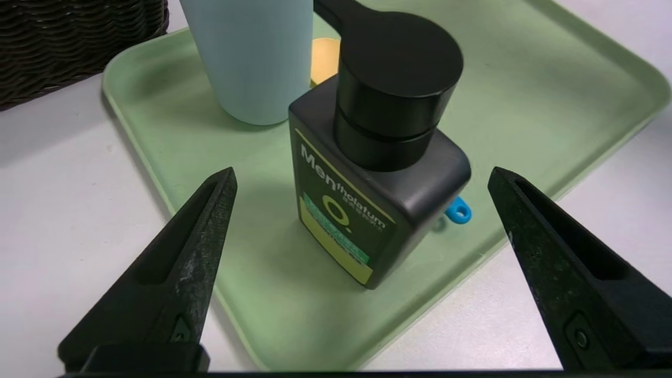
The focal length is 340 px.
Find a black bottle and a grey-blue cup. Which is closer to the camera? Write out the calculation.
Black bottle: at (384, 169), depth ≈ 10.8 cm
Grey-blue cup: at (253, 33), depth ≈ 16.6 cm
Depths: 10.8 < 16.6
Closer to the camera: black bottle
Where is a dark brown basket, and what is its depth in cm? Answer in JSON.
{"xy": [64, 35], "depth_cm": 20.9}
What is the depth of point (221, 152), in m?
0.23
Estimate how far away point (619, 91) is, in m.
0.29
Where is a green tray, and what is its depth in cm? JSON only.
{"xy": [558, 95], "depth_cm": 27.9}
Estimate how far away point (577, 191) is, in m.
0.24
